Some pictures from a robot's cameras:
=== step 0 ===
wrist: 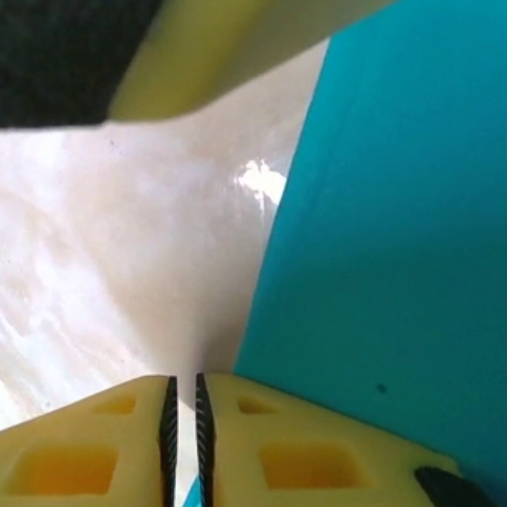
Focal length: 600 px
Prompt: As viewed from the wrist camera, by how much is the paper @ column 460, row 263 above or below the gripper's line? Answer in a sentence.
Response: In the eye-in-hand camera, the up/down gap between the gripper's aim and the paper @ column 460, row 263 is 0.04 metres up.

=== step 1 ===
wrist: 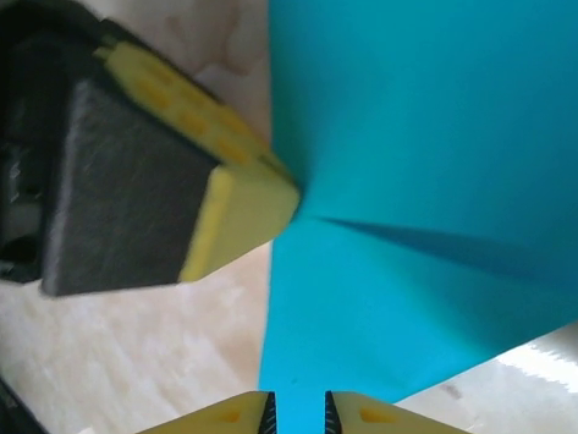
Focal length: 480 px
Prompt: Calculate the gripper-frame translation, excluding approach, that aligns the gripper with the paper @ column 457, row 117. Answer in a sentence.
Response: Aligning the claw with the paper @ column 457, row 117 in the gripper's frame takes 0.04 metres right and 0.05 metres up.

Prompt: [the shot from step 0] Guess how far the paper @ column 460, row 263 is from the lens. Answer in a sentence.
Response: Seen from the camera, the paper @ column 460, row 263 lies at a depth of 0.06 metres.

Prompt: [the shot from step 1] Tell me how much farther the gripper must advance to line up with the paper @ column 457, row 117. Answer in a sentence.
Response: Only counting the approach direction, the paper @ column 457, row 117 is forward of the fingertip plane by 0.04 metres.

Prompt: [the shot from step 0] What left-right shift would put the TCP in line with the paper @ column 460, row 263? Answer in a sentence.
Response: Measured sideways from the fingers, the position of the paper @ column 460, row 263 is 0.03 metres right.

